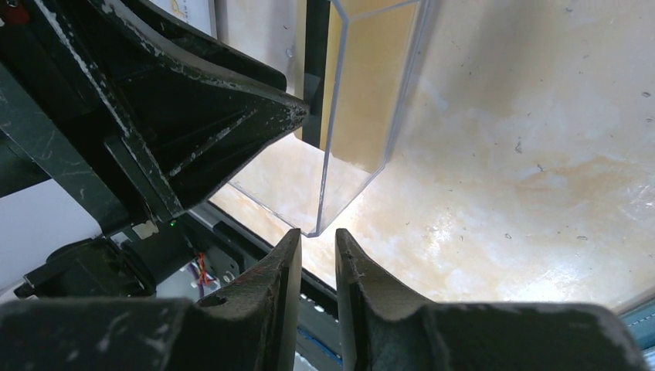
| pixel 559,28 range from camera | 10.9 cm |
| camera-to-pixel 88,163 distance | 10.4 cm |
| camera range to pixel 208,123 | 13.5 cm |
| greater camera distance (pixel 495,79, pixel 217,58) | pixel 217,58 |
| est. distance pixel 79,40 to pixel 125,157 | 3.8 cm |
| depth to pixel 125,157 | 11.0 cm |
